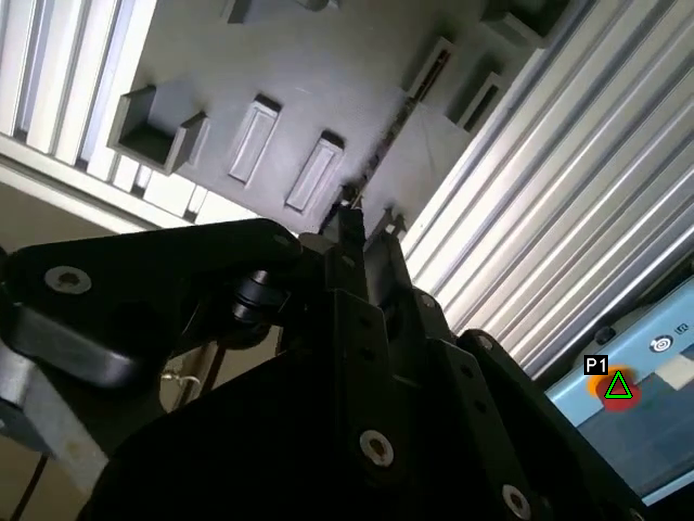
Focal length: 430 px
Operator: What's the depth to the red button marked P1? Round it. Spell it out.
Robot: thirty-three centimetres
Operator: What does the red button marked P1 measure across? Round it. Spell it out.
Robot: three centimetres
